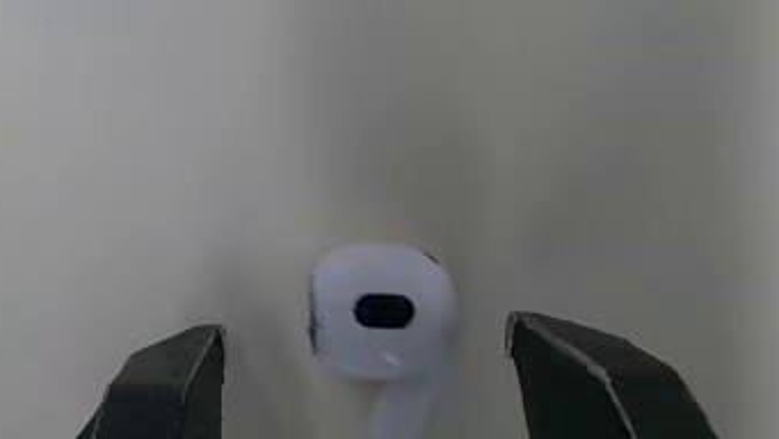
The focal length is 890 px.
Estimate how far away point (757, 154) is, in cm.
9.9
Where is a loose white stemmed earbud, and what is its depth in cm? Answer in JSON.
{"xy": [380, 323], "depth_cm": 10.3}
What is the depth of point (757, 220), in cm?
10.1
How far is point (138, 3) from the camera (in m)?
0.094
